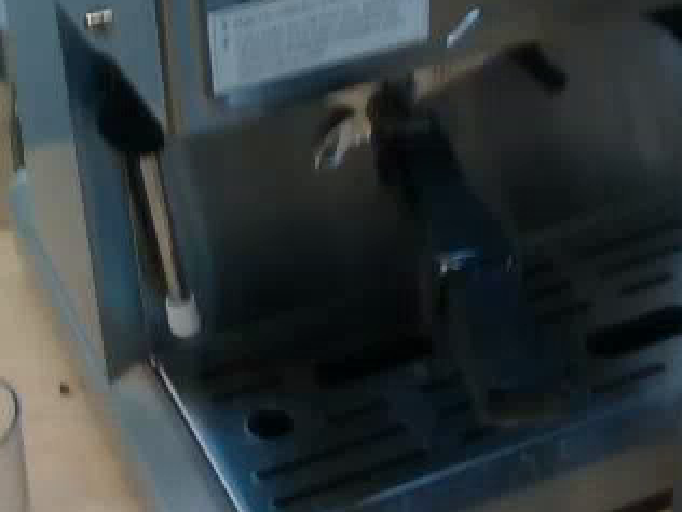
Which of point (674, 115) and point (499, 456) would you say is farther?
point (674, 115)

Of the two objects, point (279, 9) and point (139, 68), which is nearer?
point (279, 9)

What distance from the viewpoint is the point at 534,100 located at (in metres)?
0.56

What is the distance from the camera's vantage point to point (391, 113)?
422 mm

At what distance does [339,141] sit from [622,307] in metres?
0.17

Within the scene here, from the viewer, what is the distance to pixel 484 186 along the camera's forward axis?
1.892 feet

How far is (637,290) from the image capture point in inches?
23.00

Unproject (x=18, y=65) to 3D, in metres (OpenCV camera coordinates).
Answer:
(-0.143, -0.085, 0.572)

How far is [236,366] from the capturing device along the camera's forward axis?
541mm

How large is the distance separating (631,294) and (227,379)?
0.593 ft

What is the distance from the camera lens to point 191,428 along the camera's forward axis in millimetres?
514

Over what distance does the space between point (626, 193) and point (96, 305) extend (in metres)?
0.26

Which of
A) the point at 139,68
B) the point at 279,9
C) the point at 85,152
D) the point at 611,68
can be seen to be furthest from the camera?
the point at 611,68

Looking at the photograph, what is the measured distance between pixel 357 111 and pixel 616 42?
158 mm

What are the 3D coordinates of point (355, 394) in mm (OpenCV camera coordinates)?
(6, 56, 529)

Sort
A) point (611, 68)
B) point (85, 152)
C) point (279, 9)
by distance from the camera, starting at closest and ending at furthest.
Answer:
point (279, 9) → point (85, 152) → point (611, 68)

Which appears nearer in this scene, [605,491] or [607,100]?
[605,491]

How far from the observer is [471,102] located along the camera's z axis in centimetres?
54.5

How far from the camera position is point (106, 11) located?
39.6cm

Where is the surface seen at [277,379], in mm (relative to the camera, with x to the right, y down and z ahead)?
(-26, 50, 536)

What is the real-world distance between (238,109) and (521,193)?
0.25 m

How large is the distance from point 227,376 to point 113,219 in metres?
0.08

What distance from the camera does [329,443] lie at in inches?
19.93
